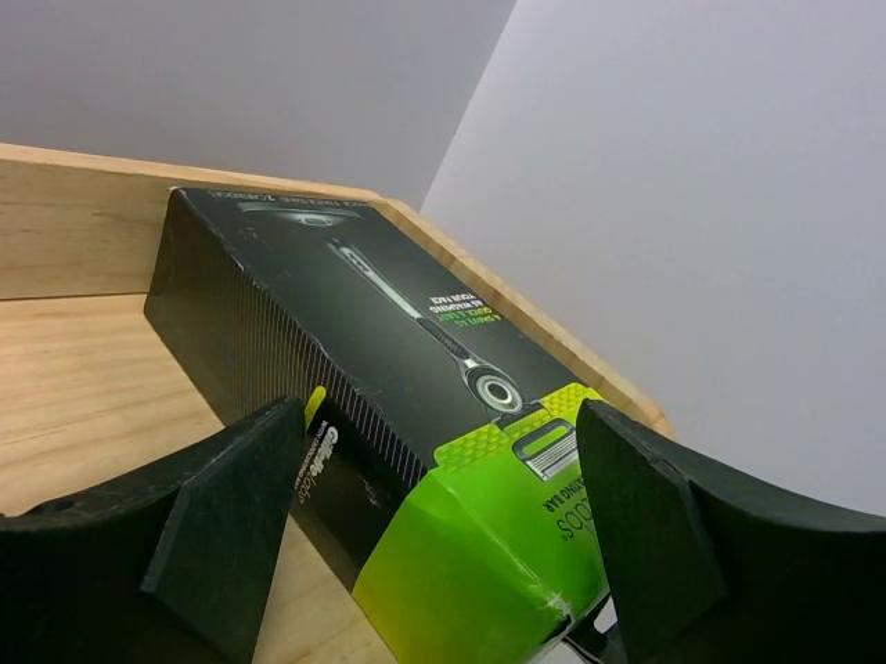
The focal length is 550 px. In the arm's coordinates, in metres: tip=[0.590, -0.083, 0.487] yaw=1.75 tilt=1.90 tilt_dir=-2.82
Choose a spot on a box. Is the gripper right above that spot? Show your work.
Box: at (440, 501)
Where the gripper would land: (425, 406)
Error right in the image ≈ 0.006 m
Error up in the image ≈ -0.029 m
Image right, in the arm's axes = (cos(yaw), sin(yaw)) = (cos(1.75), sin(1.75)) = (-0.178, 0.984)
Image up, in the arm's axes = (-sin(yaw), cos(yaw)) = (-0.984, -0.178)
Move = error right * image right + error up * image up = 0.006 * (-0.178, 0.984) + (-0.029) * (-0.984, -0.178) = (0.027, 0.011) m
Target = tip + move = (0.590, -0.083) + (0.027, 0.011) = (0.617, -0.072) m
Length of the move = sqrt(0.027^2 + 0.011^2) = 0.029 m
Lined up (within 0.02 m)? 0.029 >= 0.02, so no
